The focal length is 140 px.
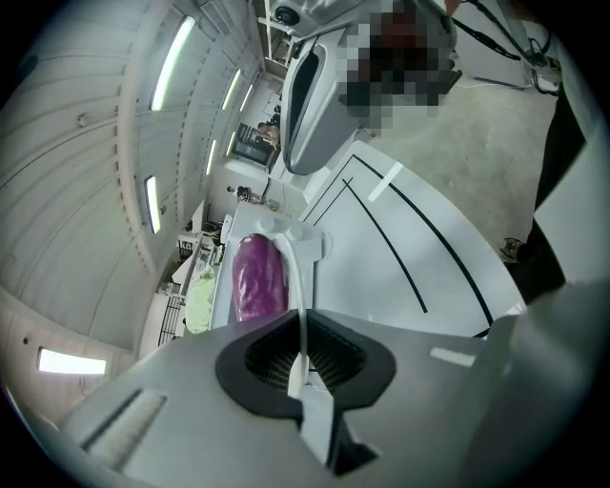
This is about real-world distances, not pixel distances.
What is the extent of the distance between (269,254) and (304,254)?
23.3 cm

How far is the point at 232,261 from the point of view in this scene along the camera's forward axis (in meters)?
0.29

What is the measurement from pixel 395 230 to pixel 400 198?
6.2 centimetres

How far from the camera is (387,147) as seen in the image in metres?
1.17

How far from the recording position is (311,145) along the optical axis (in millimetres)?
78

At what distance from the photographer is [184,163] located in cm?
265.2

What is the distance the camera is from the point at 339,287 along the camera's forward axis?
32.7 centimetres

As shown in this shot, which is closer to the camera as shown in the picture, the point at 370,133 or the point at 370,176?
the point at 370,176

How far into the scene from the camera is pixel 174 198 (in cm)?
282.1

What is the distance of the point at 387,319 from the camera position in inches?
8.08

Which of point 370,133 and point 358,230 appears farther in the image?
point 370,133

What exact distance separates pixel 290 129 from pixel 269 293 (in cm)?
13.8

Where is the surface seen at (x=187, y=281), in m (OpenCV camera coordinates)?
(-2.489, 0.838, 2.527)

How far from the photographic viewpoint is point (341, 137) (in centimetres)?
7.6

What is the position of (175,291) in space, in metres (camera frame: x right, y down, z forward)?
(-2.602, 0.992, 2.273)

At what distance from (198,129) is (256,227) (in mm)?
4261

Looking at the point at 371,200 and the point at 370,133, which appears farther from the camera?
the point at 370,133

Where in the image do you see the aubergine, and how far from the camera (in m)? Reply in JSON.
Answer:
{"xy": [256, 277], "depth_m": 0.127}
